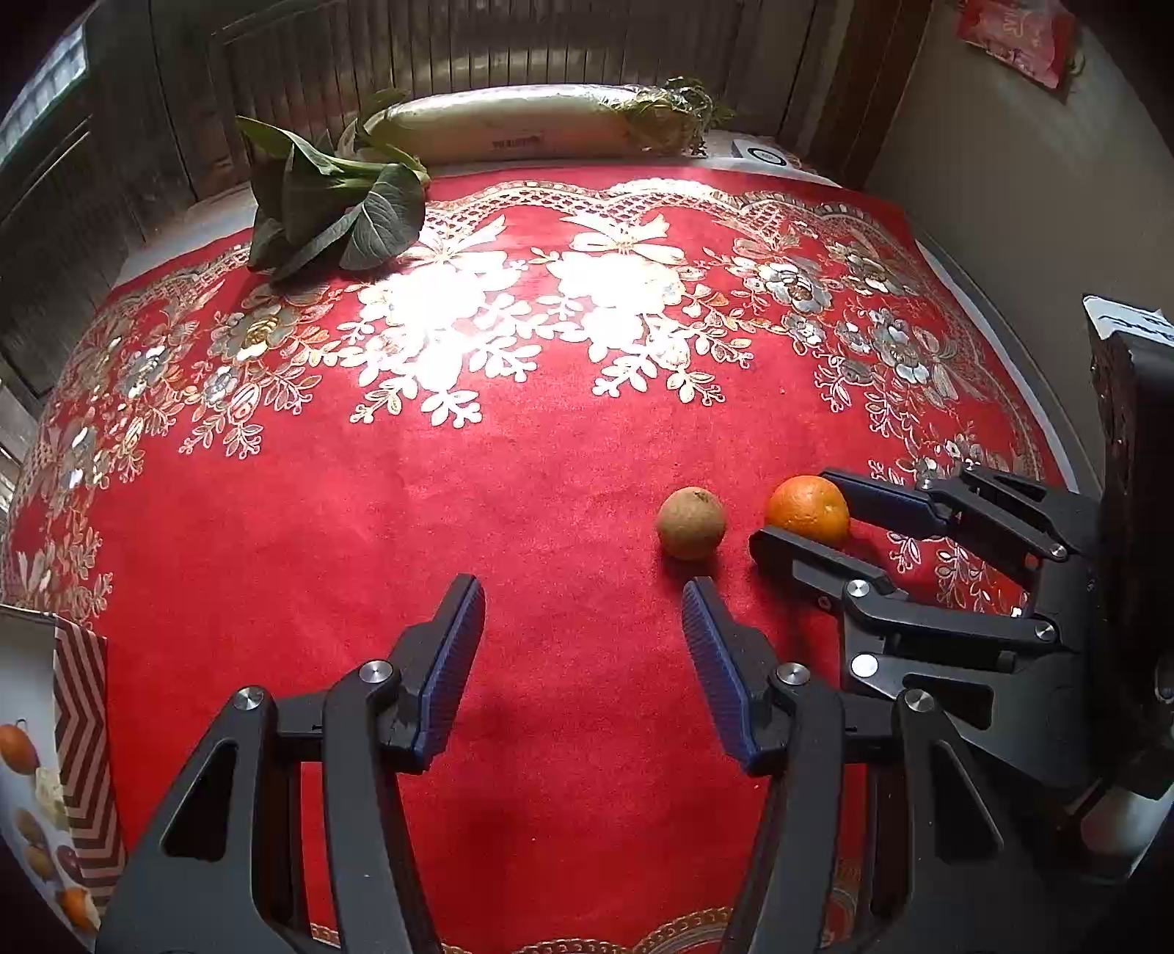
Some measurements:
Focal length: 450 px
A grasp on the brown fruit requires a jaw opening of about 0.9in.
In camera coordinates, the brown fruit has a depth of 5.8in.
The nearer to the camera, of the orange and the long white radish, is the orange.
